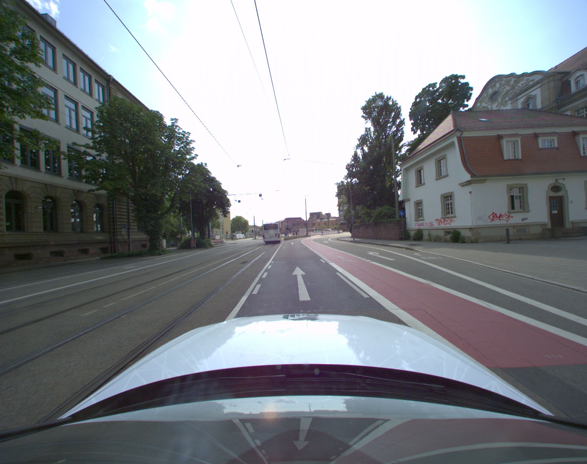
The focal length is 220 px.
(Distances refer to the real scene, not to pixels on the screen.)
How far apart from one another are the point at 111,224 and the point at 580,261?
3367 cm

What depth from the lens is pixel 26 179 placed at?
16.2 metres

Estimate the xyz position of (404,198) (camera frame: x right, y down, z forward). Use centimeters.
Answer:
(1147, -335, 2349)

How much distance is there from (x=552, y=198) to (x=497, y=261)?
12609 mm

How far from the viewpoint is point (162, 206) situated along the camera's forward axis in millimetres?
22207

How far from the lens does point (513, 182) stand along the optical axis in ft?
49.7

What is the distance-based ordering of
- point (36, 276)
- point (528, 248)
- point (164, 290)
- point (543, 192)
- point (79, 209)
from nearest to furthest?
point (164, 290) → point (528, 248) → point (36, 276) → point (543, 192) → point (79, 209)

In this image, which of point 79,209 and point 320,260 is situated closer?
point 320,260

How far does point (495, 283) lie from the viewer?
5.65m

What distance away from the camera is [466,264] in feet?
28.1

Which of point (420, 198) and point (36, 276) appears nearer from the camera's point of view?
point (36, 276)

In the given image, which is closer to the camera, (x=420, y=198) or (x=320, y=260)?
(x=320, y=260)

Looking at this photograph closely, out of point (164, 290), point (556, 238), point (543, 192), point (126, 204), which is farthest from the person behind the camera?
point (126, 204)

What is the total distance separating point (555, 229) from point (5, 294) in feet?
91.1

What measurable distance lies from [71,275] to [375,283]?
15.4m

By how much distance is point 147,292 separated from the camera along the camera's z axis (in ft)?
21.1

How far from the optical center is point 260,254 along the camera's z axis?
16432 mm

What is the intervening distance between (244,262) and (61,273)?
34.4ft

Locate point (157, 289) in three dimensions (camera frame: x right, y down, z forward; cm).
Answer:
(-429, 177, 673)

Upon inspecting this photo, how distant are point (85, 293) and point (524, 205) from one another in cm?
2409

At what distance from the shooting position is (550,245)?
10675 mm

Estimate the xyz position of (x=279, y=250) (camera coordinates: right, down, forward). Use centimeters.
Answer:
(-165, 177, 2017)

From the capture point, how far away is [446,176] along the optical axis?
17.4m
